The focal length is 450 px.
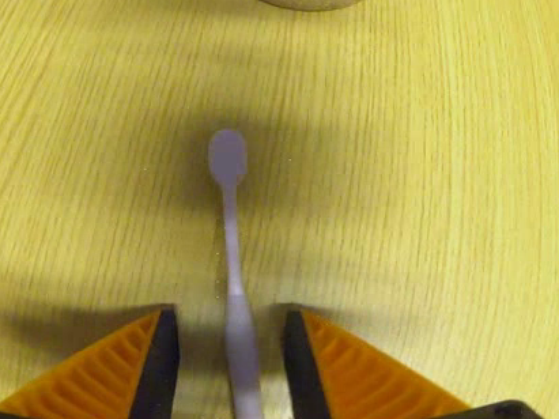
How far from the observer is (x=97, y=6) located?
181mm

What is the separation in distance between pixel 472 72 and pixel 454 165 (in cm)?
5.7

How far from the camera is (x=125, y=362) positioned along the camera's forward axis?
11.6 centimetres

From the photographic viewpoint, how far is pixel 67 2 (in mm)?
179

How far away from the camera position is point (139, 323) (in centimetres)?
14.1

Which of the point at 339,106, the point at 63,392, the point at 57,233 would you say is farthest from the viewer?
the point at 339,106

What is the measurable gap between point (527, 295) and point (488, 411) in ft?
0.362

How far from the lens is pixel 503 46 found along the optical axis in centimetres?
19.6

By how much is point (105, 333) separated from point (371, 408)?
108 millimetres

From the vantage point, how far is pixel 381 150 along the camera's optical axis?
17.9 cm

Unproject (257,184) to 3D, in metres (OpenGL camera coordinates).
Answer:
(-0.009, 0.011, -0.173)

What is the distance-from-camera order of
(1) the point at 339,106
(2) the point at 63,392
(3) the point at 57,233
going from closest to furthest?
(2) the point at 63,392, (3) the point at 57,233, (1) the point at 339,106

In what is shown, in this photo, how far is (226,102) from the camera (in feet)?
0.583

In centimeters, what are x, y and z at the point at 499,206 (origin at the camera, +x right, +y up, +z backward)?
(9.9, -0.3, -17.9)

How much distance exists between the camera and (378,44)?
7.47 inches

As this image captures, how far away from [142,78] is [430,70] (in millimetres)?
135

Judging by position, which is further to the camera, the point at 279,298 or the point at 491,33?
the point at 491,33

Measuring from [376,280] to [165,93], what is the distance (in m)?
0.125

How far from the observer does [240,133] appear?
175 millimetres

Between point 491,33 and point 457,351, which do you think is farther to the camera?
point 491,33

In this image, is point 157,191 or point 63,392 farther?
point 157,191

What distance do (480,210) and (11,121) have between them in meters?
0.215

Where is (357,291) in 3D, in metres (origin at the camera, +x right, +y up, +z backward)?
(0.031, -0.038, -0.169)
